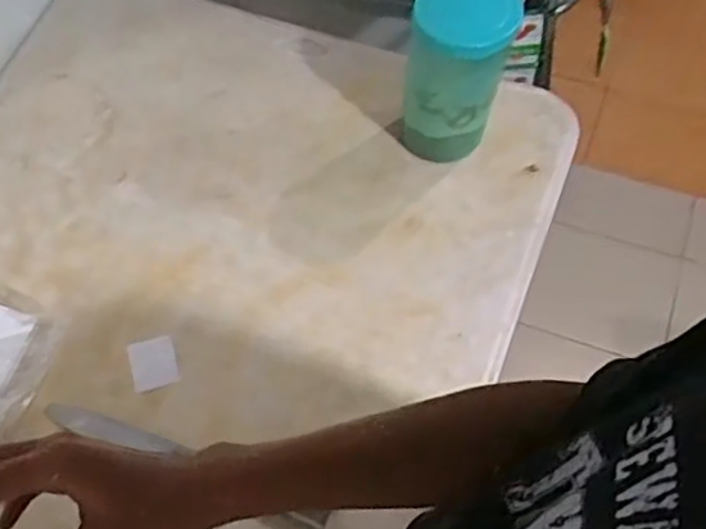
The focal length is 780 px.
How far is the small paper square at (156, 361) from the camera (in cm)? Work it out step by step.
Endpoints: (148, 339), (159, 388)
Actual size ≈ 5.6 cm
Apparent size = sqrt((159 - 148)^2 + (388 - 339)^2) = 50 px
Distance = focal length * actual size / apparent size = 780 * 5.6 / 50 = 87.4 cm
